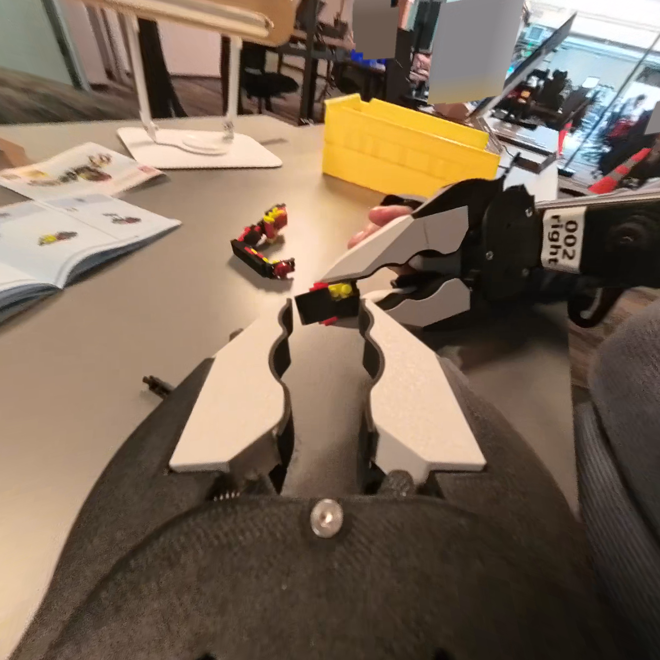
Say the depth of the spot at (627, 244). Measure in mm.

140 mm, roughly.

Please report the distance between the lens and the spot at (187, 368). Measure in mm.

Approximately 190 mm.

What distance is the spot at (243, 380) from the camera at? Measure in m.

The spot at (243, 380) sits about 0.084 m away.

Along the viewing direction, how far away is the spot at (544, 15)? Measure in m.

That's 4.014 m.

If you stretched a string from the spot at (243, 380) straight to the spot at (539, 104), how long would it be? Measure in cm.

Around 431.8 cm, point to point.

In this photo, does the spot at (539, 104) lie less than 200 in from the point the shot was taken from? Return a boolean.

True

